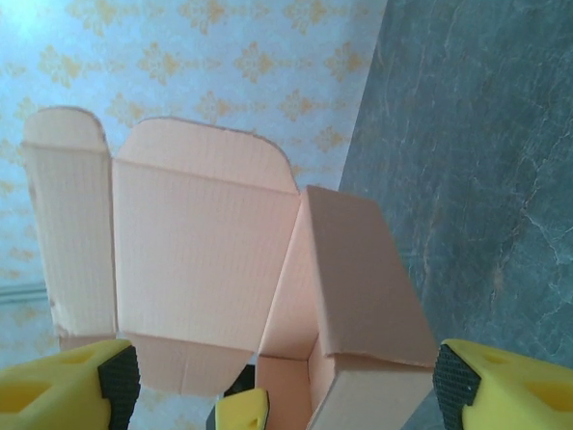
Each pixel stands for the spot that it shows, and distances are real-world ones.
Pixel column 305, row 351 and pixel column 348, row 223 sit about 13.6 cm from each other.
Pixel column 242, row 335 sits 26.6 cm from the camera.
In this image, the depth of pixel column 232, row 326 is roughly 26.1 cm.
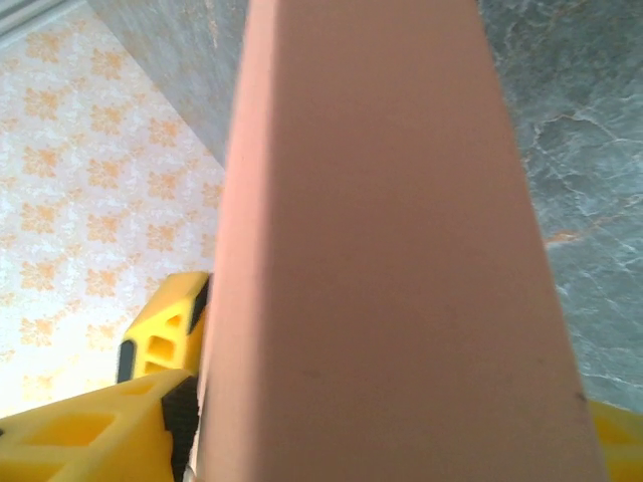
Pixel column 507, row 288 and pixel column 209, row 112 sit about 47.6 cm from each other.
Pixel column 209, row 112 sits 47.6 cm from the camera.
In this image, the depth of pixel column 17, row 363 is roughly 63.0 cm.
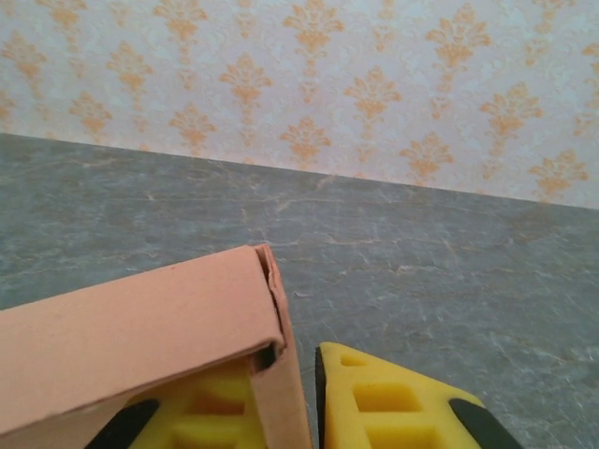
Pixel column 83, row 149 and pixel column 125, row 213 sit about 17.5 cm from each other.
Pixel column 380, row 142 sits 42.2 cm from the camera.
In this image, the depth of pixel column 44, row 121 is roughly 49.1 cm.
